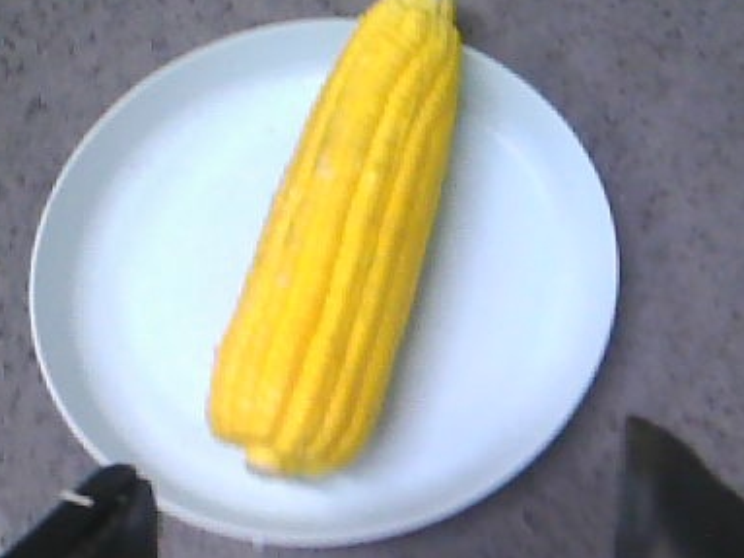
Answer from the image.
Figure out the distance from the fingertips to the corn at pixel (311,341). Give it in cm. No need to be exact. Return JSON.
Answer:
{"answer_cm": 15}
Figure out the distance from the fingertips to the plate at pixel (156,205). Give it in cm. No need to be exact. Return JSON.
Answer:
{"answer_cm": 24}
